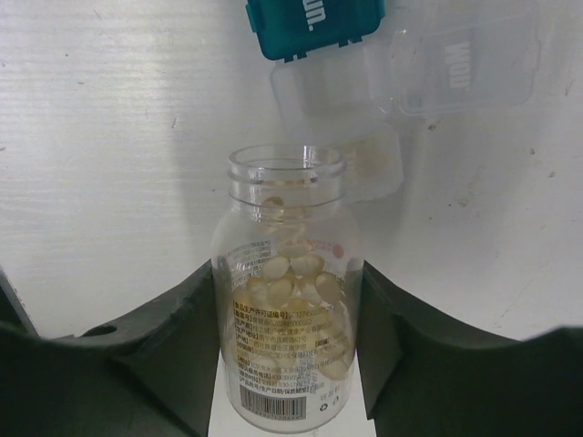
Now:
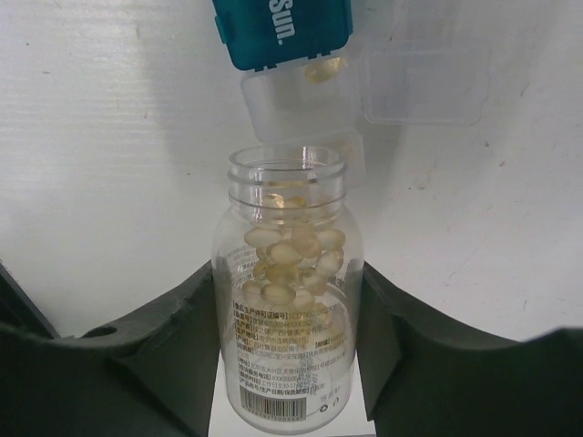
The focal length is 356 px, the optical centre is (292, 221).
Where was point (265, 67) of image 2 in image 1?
[295, 57]
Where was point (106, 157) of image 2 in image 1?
[130, 172]
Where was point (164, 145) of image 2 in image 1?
[190, 157]
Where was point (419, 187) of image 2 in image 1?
[460, 203]
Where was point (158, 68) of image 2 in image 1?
[188, 75]
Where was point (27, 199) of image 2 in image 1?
[49, 220]
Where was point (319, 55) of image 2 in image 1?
[350, 41]
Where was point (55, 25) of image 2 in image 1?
[94, 36]
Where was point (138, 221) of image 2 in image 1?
[159, 245]
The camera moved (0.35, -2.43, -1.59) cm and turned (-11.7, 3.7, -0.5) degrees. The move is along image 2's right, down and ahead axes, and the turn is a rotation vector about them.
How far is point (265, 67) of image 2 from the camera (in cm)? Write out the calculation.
Same point in image 1: (295, 57)
Lens distortion: small
With the camera's turn undone = (295, 57) rotated by (11.7, -3.7, 0.5) degrees = (273, -42)
Parallax in y = -42 − 67 = -109 px
Pixels from centre = -42 − 221 = -263 px
Depth = (focal length × move down − pixels from centre × move ahead) ÷ parallax = (356 × (-2.43) − (-263) × (-1.59)) ÷ (-109) = (-865.08 − 418.17) ÷ (-109) = -1283.25 ÷ (-109) = 11.8 cm
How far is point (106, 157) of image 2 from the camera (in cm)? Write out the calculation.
Same point in image 1: (130, 172)
Lens distortion: small
With the camera's turn undone = (130, 172) rotated by (11.7, -3.7, 0.5) degrees = (93, 90)
Parallax in y = 90 − 157 = -67 px
Pixels from centre = 90 − 221 = -131 px
Depth = (focal length × move down − pixels from centre × move ahead) ÷ parallax = (356 × (-2.43) − (-131) × (-1.59)) ÷ (-67) = (-865.08 − 208.29) ÷ (-67) = -1073.37 ÷ (-67) = 16.0 cm
